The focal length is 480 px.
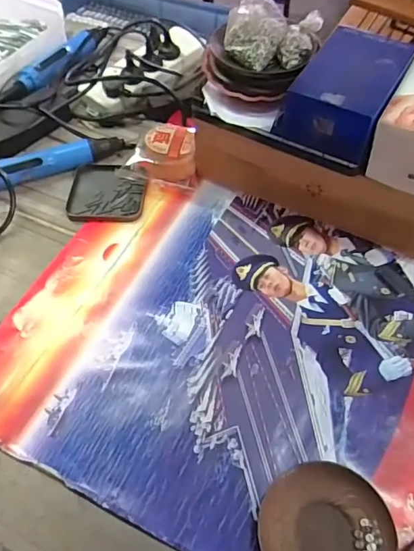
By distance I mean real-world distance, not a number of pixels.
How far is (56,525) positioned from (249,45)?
52.0 centimetres

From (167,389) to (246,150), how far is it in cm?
32.0

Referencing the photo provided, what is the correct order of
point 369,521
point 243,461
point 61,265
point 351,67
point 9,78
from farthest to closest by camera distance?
point 9,78 → point 61,265 → point 351,67 → point 243,461 → point 369,521

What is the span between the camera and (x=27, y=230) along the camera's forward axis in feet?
2.089

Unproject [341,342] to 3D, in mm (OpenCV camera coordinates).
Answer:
(150, 75, 531)

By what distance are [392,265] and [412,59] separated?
231 mm

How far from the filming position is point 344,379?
0.502 meters

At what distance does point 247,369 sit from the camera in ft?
1.676

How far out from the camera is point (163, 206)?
652 millimetres

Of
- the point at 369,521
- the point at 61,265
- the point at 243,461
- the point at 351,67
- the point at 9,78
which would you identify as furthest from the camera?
the point at 9,78

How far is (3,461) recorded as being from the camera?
455 millimetres

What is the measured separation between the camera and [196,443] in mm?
463

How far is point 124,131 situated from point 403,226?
1.420ft

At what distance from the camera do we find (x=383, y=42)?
1.735ft

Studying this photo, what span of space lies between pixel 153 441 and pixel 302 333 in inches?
7.89

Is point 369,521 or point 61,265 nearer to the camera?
point 369,521

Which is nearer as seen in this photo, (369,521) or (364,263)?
(369,521)

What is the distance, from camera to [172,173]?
662mm

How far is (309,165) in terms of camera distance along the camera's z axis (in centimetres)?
58.5

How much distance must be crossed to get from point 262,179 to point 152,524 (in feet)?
1.418

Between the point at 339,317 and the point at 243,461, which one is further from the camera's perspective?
the point at 339,317

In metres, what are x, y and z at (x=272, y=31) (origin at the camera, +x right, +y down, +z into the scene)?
(0.073, -0.270, 0.541)

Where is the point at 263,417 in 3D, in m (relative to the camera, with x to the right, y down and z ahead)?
(0.057, 0.144, 0.479)
